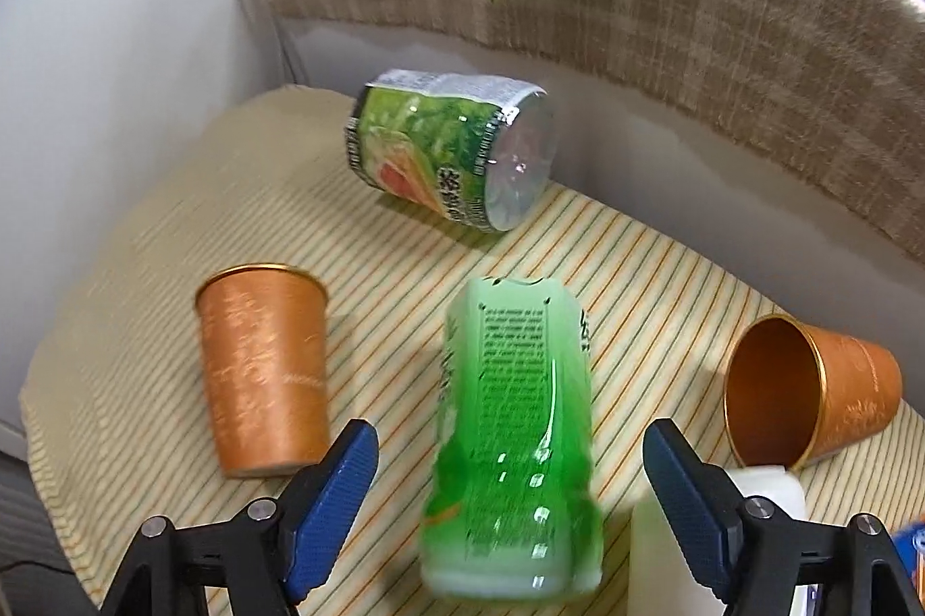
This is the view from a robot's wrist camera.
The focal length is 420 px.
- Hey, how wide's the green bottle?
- Looks like 5.2 cm.
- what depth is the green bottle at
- Around 11.1 cm.
